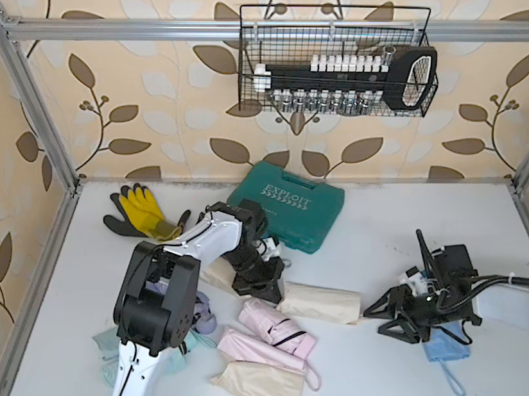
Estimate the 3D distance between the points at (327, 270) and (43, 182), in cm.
71.5
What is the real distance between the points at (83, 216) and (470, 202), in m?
0.970
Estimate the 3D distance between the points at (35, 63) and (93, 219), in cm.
37.4
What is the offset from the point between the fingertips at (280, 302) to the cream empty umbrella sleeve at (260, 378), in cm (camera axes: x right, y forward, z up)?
-4.1, -12.6, -12.3
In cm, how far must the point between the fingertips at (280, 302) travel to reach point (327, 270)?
13.4
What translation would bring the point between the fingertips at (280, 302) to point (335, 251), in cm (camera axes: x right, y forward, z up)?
12.9, 8.7, 10.4
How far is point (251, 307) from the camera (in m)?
0.946
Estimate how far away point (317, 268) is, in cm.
107.4
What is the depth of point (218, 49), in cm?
97.7
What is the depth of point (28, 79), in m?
1.021
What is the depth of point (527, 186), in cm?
124.3
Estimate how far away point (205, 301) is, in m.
1.000
